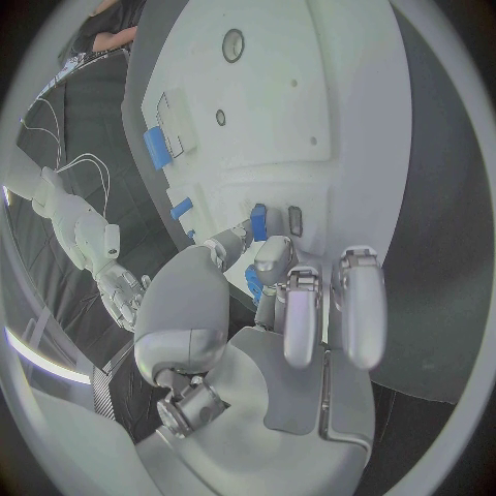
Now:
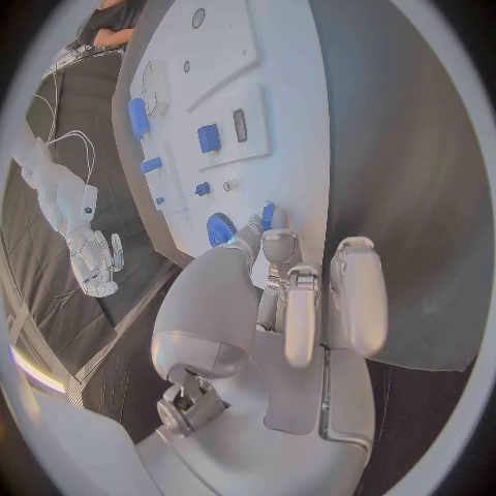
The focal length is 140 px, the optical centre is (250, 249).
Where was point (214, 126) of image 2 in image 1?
[264, 209]
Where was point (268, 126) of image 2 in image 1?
[327, 232]
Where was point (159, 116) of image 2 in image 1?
[184, 155]
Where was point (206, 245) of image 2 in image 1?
[241, 279]
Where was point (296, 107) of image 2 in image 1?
[361, 227]
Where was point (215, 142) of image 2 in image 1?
[265, 225]
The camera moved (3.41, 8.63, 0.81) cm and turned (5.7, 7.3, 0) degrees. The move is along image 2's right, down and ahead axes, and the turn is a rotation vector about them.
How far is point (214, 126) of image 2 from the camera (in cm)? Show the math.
In image 1: (264, 209)
Lens distortion: too large to triangulate
Estimated depth ≈ 12.3 cm
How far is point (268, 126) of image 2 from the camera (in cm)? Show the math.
In image 1: (327, 232)
Lens distortion: too large to triangulate
Estimated depth ≈ 10.4 cm
